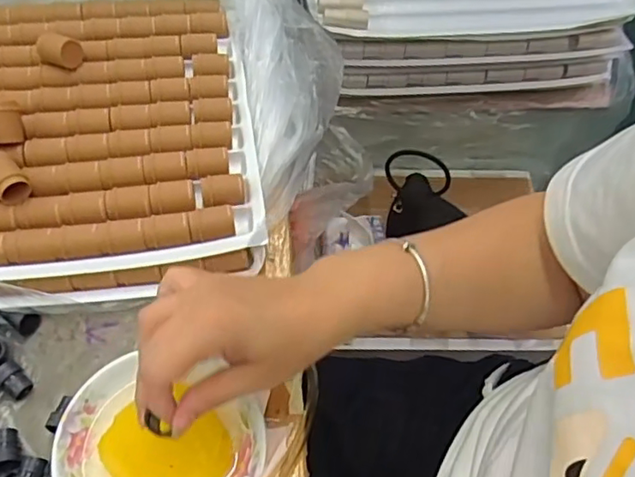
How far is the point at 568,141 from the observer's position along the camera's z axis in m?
0.981

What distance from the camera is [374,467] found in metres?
0.478

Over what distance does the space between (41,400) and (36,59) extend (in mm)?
306

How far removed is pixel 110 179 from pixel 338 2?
0.442 meters

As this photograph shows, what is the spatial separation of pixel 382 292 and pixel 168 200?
0.193m

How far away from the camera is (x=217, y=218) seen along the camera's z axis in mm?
432

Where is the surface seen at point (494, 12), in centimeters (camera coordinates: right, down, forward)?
(23.2, -29.8, 78.7)

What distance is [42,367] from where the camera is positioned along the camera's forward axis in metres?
0.411

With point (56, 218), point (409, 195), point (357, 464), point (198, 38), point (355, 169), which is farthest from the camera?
point (355, 169)

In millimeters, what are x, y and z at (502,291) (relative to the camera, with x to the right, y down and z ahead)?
(117, 35, 373)

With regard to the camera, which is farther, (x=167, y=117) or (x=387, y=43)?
(x=387, y=43)

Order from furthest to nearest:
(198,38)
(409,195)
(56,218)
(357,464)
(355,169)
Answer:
(355,169)
(409,195)
(198,38)
(357,464)
(56,218)

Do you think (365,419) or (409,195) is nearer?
(365,419)

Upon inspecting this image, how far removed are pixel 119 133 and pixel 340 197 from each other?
33.8cm

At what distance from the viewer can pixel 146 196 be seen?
1.442ft

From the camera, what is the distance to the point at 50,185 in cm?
44.1

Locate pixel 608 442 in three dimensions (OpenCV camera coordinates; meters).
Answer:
(0.113, 0.080, 0.228)

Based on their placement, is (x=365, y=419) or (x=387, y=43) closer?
(x=365, y=419)

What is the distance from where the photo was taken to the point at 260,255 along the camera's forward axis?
17.39 inches

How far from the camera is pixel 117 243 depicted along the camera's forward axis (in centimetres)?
42.2

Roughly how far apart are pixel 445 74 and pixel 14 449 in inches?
28.16

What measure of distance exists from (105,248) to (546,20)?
654 millimetres

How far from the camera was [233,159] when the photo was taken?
1.598 ft
